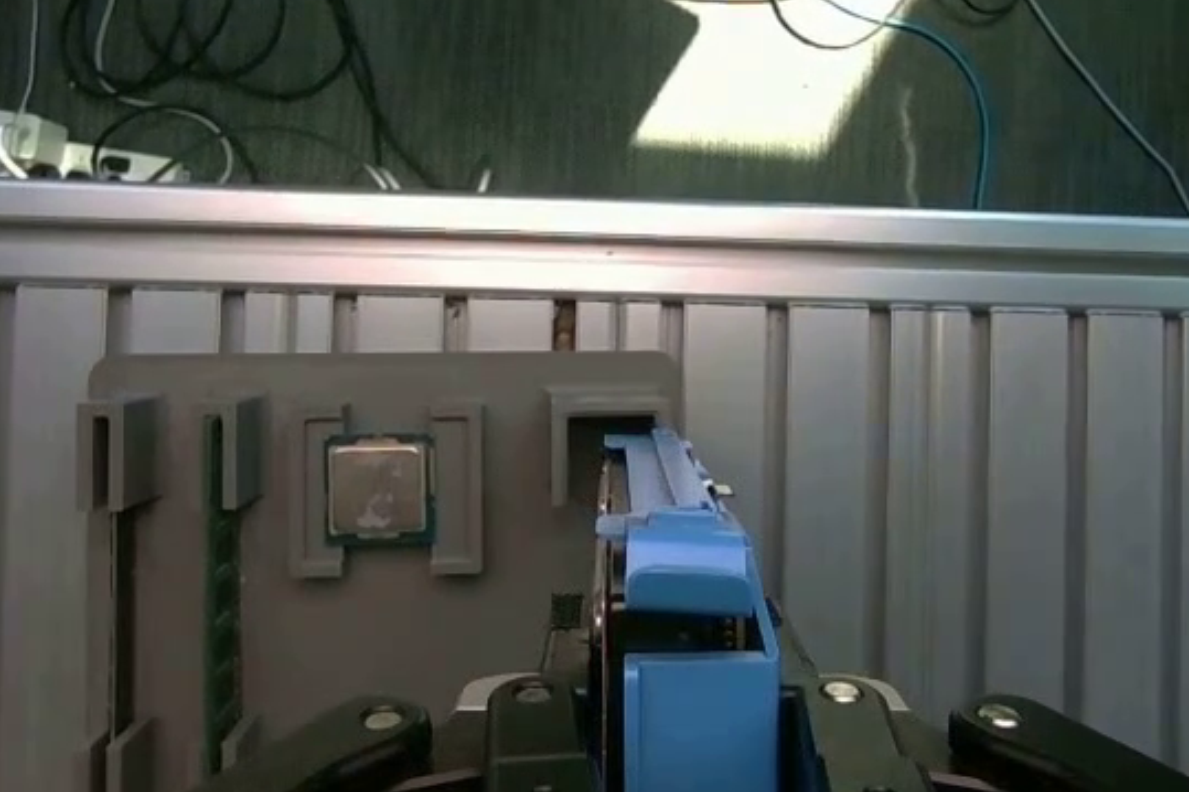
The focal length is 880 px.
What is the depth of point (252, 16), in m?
1.148
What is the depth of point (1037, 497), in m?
0.337
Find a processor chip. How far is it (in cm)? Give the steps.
Pixel: (380, 475)
Edges: (379, 437), (379, 541)
Apparent size = 541 - 437 = 104 px
Physical size ≈ 3.6 cm
Depth = focal length · physical size / apparent size = 880 · 3.6 / 104 = 30.5 cm
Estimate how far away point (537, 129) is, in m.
1.174
